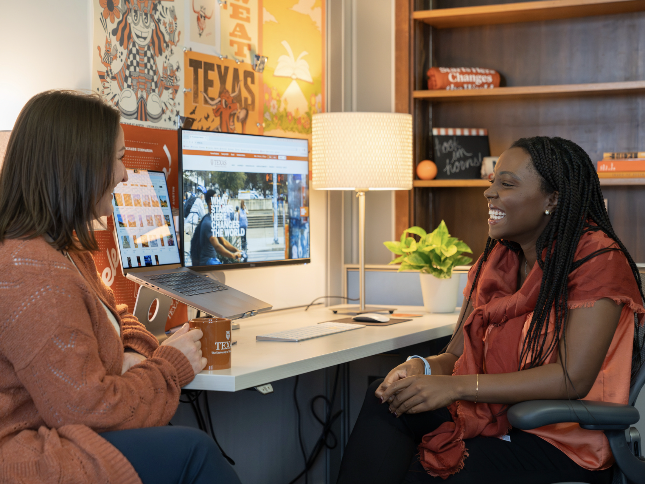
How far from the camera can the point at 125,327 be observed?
57.5 inches

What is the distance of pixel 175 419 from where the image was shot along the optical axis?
6.75ft

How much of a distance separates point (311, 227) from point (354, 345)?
1.03m

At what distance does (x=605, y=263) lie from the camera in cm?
140

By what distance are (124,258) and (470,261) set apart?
129 centimetres

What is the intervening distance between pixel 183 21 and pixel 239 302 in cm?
93

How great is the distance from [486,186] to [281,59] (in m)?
1.00

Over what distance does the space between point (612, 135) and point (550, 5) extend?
61cm

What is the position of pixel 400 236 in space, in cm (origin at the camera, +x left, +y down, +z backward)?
(-32, -2, -280)

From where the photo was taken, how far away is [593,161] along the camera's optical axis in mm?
2828

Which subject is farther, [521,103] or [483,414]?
[521,103]

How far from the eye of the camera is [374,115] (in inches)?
92.4

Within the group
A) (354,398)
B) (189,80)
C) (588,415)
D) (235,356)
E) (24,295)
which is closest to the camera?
(24,295)

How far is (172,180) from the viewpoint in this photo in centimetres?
199

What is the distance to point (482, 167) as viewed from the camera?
9.27 feet

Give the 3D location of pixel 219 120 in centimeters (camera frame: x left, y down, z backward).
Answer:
(34, -40, -222)

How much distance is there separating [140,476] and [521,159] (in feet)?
3.50

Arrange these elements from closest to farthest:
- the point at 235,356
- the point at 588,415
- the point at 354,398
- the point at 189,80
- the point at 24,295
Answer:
the point at 24,295 < the point at 588,415 < the point at 235,356 < the point at 189,80 < the point at 354,398

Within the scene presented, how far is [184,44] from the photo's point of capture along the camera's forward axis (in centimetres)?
209

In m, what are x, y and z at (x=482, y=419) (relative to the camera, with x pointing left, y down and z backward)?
(-0.35, 0.38, -1.45)

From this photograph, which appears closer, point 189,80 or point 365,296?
point 189,80

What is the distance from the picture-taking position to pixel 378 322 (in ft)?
6.84
